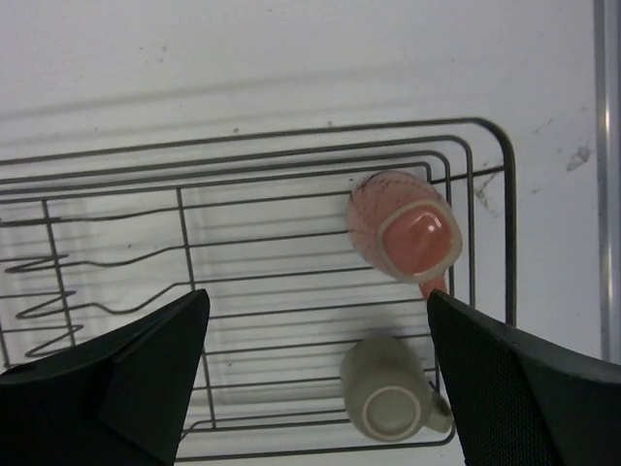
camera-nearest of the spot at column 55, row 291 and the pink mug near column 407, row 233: the pink mug near column 407, row 233
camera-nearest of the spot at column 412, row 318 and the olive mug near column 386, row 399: the olive mug near column 386, row 399
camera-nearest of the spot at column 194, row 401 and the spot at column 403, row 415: the spot at column 403, row 415
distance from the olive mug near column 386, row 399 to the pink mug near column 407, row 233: 125 millimetres
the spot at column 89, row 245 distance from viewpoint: 321 millimetres
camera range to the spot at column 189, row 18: 290 millimetres
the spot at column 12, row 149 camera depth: 309 millimetres
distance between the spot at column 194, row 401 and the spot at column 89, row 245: 166 millimetres
